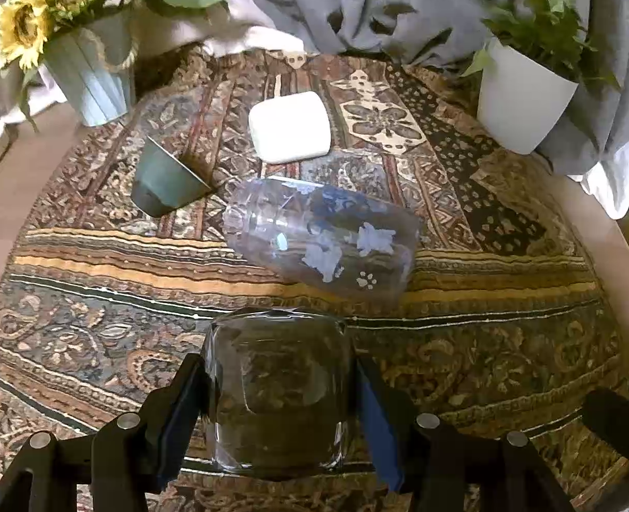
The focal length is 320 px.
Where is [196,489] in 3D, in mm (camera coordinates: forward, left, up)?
(142, 67, -139)

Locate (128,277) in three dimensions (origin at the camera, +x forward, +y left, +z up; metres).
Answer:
(0.222, 0.148, -0.015)

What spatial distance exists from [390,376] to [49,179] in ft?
1.43

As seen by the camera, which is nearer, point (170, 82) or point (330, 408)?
point (330, 408)

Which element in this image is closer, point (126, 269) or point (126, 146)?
point (126, 269)

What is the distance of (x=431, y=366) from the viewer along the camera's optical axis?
20.4 centimetres

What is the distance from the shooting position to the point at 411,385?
0.639 ft

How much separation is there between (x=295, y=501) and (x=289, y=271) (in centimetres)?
14.5

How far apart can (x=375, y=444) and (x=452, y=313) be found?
17.3cm

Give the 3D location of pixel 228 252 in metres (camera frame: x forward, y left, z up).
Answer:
(0.244, 0.067, 0.003)

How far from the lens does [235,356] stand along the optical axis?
0.10 metres

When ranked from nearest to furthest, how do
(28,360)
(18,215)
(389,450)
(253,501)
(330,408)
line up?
(389,450), (330,408), (253,501), (28,360), (18,215)

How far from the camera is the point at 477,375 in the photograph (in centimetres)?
20.1

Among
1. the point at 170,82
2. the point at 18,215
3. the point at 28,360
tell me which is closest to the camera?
the point at 28,360

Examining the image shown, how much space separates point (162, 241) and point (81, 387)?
0.14 m

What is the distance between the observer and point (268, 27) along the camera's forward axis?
44.1 centimetres

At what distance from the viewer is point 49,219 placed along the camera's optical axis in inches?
9.95

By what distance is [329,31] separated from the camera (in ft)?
1.34

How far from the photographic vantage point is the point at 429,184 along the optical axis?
31.8 centimetres

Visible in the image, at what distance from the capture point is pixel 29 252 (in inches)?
8.92

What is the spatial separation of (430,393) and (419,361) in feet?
0.08

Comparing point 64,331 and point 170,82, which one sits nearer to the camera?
point 64,331

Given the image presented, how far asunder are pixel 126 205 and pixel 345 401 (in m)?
0.27
